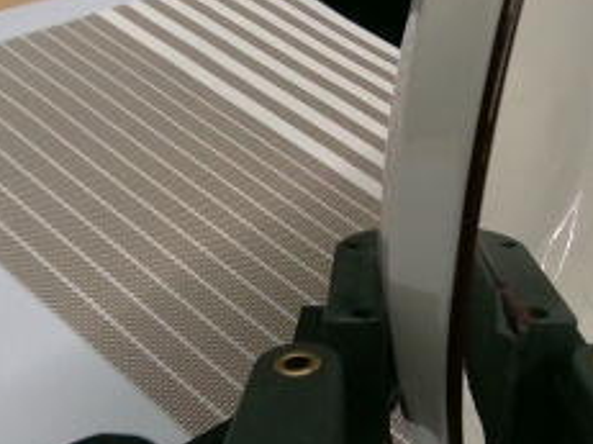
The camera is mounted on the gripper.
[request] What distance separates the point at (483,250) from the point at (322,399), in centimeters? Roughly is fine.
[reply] About 5 cm.
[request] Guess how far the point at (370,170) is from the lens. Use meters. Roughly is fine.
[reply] About 0.31 m.
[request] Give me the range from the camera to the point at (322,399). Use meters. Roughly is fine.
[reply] About 0.06 m.
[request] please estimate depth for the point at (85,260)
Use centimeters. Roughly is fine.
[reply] About 25 cm.
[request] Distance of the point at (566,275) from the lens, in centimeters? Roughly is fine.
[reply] About 19 cm.
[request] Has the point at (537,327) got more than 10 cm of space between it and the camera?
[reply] No.
